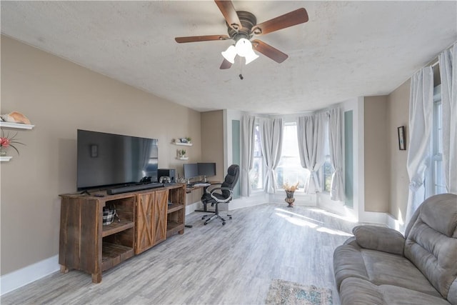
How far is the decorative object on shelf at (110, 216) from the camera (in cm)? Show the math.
Opposite edges: (109, 205), (109, 224)
Physical span ≈ 24.4 cm
Apparent span = 224 - 205 = 19 px
Focal length ≈ 200 px
Depth = focal length · physical span / apparent span = 200 · 24.4 / 19 = 256.8 cm
